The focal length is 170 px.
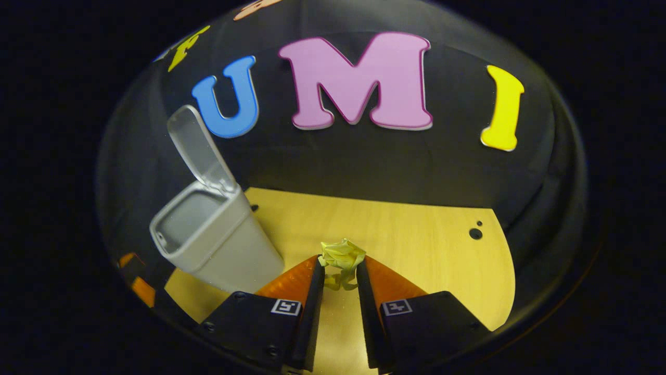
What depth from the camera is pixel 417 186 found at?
1.749 feet

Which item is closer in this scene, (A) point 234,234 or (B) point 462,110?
(A) point 234,234

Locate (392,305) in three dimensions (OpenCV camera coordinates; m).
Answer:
(0.028, 0.064, 0.060)

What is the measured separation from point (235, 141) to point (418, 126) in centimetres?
61.0

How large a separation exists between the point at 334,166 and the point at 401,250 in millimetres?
375

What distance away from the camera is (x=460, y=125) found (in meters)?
0.33

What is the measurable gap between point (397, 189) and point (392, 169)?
0.341 feet

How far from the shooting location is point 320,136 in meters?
0.47

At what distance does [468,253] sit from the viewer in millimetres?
377

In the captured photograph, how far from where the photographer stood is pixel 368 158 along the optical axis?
0.50 m

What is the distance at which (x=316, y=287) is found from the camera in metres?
0.09

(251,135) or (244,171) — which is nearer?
(251,135)

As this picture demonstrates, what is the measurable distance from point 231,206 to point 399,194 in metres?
0.54

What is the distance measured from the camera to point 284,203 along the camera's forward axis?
654 millimetres

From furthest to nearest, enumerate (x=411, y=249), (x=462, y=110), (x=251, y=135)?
(x=251, y=135) > (x=411, y=249) > (x=462, y=110)

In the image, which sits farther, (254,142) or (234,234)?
(254,142)

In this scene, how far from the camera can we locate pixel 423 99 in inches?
12.26

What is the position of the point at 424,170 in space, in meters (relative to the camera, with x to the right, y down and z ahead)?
(0.286, -0.082, 0.477)

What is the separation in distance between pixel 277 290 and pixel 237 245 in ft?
0.65

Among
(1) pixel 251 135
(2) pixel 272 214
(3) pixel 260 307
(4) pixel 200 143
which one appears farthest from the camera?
(2) pixel 272 214

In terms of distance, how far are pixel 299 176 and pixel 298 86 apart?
369mm

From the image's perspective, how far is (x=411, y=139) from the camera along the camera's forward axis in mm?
412

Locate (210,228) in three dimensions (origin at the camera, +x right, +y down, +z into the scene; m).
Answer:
(-0.175, 0.056, 0.176)
